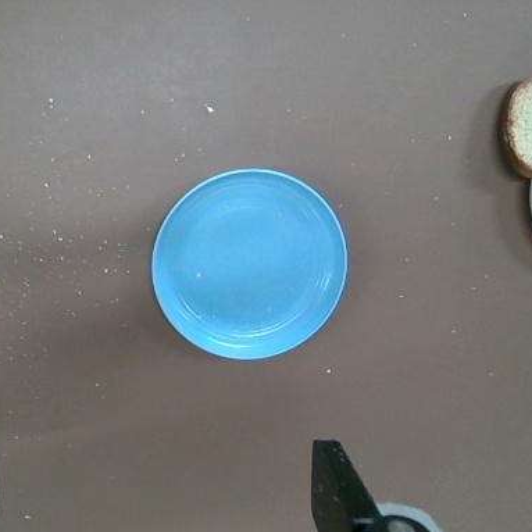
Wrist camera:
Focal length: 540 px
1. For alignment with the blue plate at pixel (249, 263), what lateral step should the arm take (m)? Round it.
0.07 to the right
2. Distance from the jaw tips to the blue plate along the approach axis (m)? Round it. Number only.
0.40
